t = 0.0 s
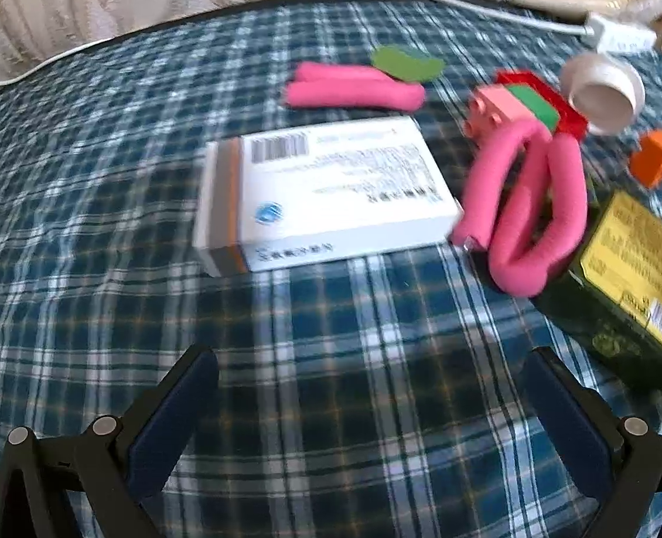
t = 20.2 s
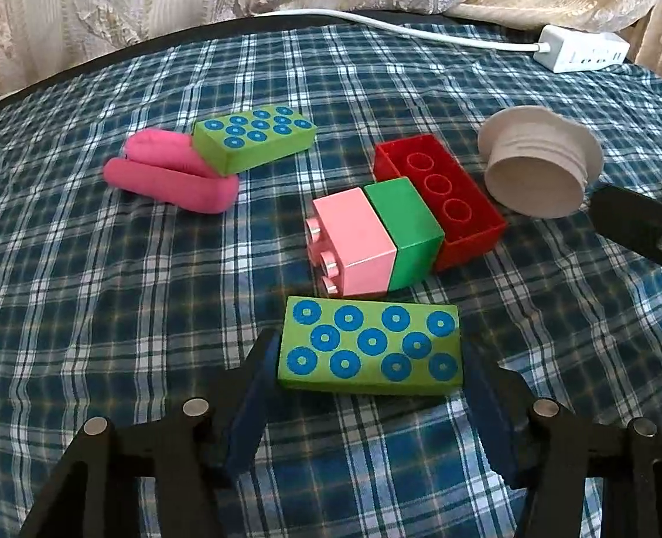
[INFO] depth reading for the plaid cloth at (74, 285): 144mm
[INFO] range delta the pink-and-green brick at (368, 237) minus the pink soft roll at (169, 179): -33mm
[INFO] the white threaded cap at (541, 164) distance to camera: 129mm
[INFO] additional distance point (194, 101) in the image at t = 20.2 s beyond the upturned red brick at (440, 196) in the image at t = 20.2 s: 77mm
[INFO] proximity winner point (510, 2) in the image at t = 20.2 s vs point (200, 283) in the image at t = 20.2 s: point (200, 283) in the image at t = 20.2 s
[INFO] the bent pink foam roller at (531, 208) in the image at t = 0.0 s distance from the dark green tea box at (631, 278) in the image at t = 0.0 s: 51mm
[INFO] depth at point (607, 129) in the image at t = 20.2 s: 218mm
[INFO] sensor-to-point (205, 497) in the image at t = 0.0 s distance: 99mm
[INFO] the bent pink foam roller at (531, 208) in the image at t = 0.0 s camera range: 129mm
